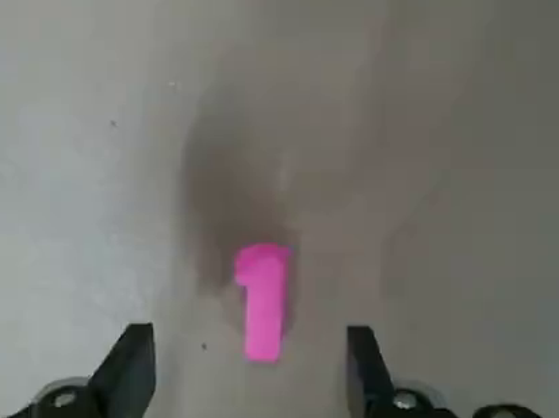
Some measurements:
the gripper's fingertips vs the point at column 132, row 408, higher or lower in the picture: higher
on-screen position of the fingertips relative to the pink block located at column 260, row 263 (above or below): below
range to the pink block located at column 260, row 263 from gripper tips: 2.6cm
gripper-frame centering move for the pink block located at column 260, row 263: 0.2cm right; 2.1cm up
